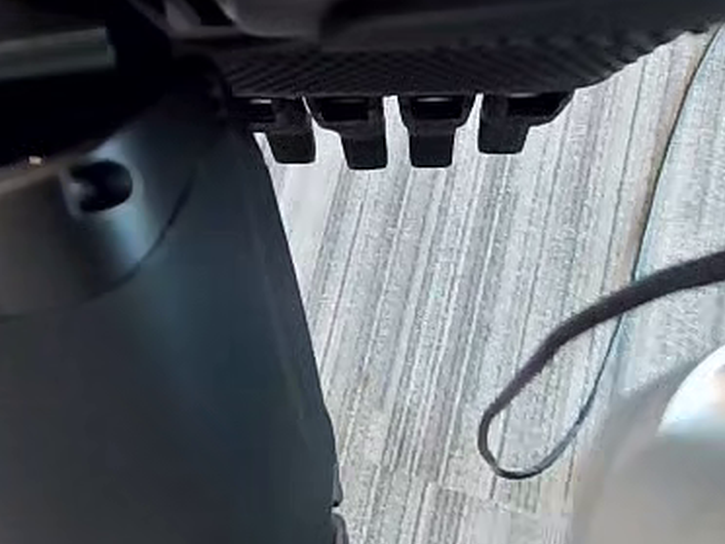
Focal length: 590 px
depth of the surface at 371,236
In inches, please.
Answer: roughly 26.5 in
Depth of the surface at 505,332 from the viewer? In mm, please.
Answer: roughly 587 mm
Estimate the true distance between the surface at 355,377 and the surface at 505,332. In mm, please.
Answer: roughly 168 mm
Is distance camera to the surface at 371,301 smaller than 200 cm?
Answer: yes
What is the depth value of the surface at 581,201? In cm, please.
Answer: roughly 58.5 cm
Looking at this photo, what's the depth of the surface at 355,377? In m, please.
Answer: roughly 0.642 m
